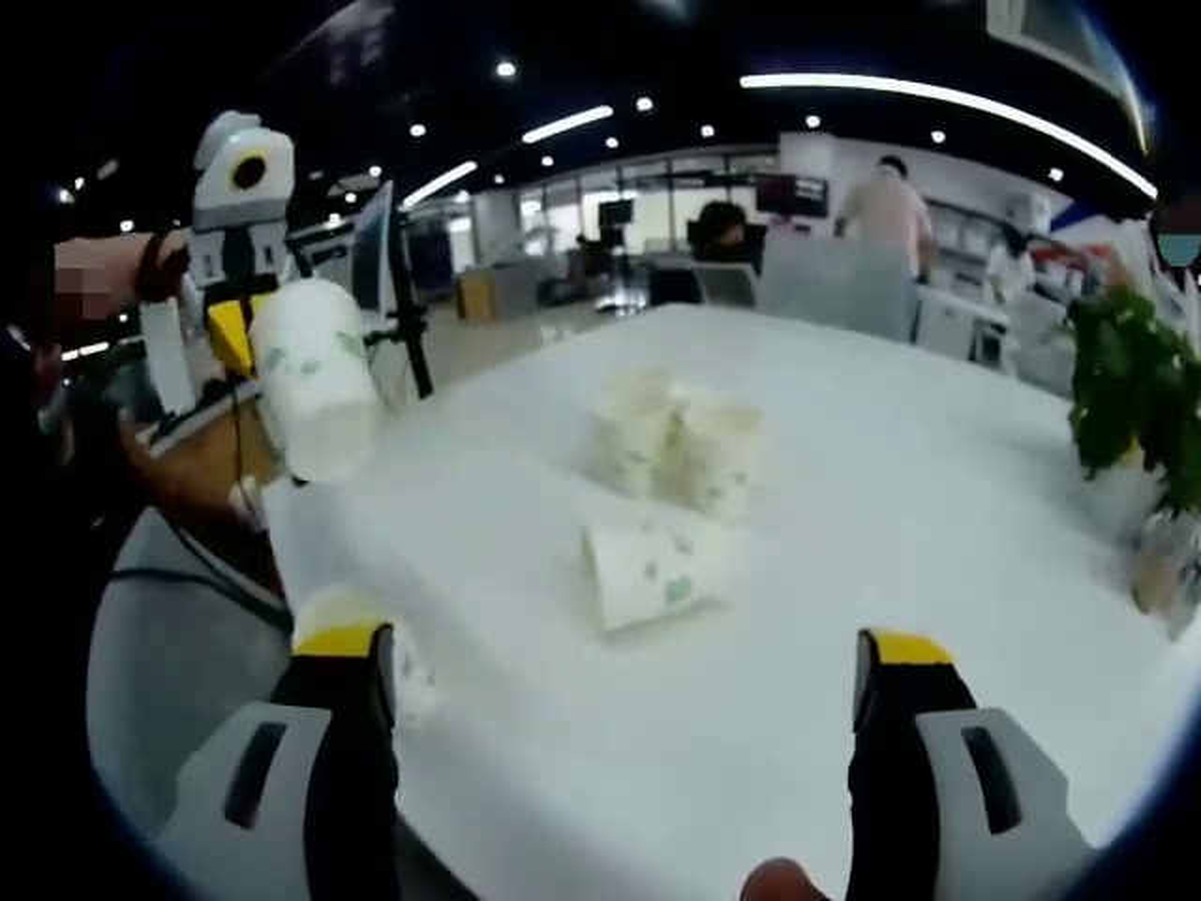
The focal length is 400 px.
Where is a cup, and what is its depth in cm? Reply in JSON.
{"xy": [719, 432], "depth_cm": 30.8}
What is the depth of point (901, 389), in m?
0.57
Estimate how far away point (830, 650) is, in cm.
21.3
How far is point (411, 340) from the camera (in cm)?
71.5
